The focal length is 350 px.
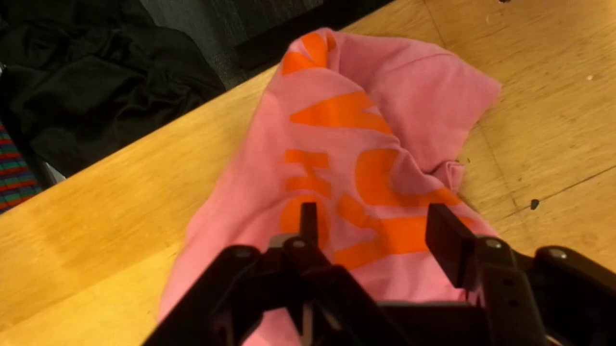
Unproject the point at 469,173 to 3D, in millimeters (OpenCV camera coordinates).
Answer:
(95, -1, 210)

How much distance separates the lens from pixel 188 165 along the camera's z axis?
0.216 metres

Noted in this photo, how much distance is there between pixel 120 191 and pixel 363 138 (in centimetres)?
15.5

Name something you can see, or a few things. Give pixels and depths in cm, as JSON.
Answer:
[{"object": "pink-red cloth", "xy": [428, 100], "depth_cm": 18.5}]

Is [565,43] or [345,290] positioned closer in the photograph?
[345,290]

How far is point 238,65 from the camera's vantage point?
1.054 m

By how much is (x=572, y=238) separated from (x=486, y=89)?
111 millimetres

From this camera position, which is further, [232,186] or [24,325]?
[24,325]

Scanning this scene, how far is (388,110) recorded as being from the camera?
7.30 inches

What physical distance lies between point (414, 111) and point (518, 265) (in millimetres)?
97

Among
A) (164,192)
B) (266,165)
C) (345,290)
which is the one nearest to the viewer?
(345,290)

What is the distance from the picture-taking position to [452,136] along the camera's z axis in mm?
196

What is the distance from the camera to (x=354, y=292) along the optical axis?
91 millimetres

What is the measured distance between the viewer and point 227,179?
0.201 metres

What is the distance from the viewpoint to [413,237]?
0.634 feet

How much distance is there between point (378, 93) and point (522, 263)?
102mm

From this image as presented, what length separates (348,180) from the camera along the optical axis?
16.9 centimetres

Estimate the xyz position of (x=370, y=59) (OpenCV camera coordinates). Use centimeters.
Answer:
(3.3, -6.3, 19.0)
